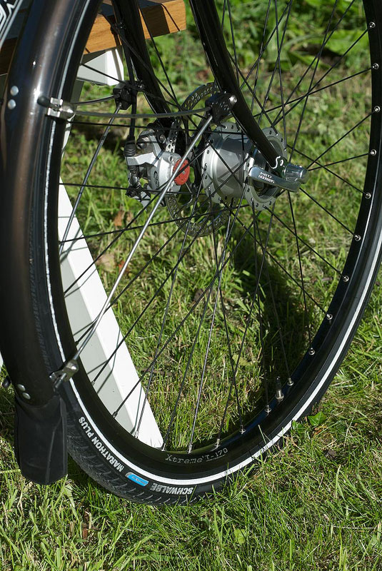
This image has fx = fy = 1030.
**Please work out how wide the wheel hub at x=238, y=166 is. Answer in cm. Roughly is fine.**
10 centimetres

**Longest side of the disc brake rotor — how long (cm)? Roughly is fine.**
15 centimetres

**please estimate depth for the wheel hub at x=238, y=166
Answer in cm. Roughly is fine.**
107 centimetres

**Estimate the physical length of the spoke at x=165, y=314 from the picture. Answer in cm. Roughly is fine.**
29 centimetres

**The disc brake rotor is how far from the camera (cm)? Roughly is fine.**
111 centimetres

